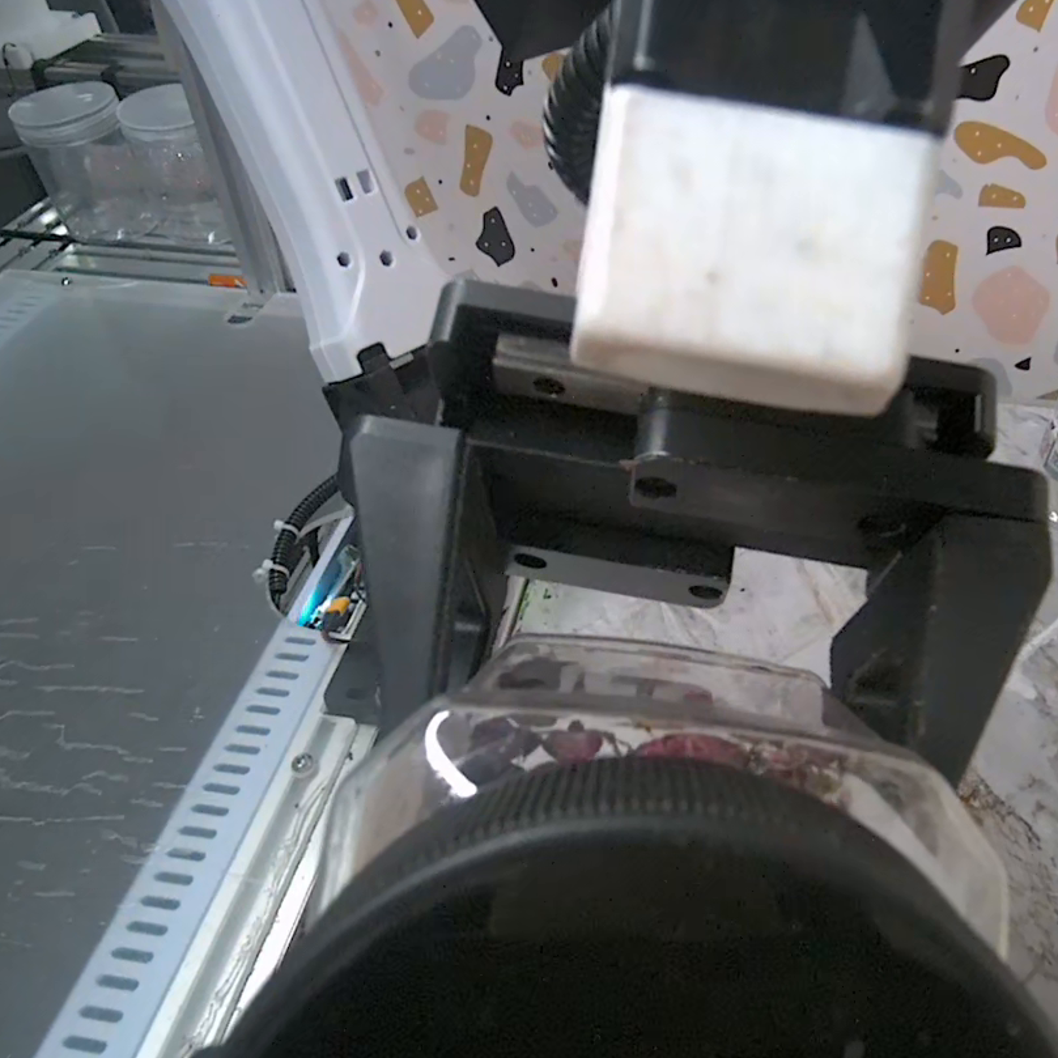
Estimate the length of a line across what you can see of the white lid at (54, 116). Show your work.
Physical size ≈ 8.5 cm
Endpoints: (13, 125), (115, 104)
Apparent size = √((115 - 13)² + (125 - 104)²) = 104 px
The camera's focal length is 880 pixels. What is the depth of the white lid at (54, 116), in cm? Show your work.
Depth = focal length · physical size / apparent size = 880 · 8.5 / 104 = 71.9 cm
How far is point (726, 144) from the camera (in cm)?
7.7
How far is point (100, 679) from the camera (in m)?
0.465
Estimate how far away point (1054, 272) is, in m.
0.662
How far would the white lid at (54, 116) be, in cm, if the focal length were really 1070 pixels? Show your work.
Depth = focal length · physical size / apparent size = 1070 · 8.5 / 104 = 87.5 cm
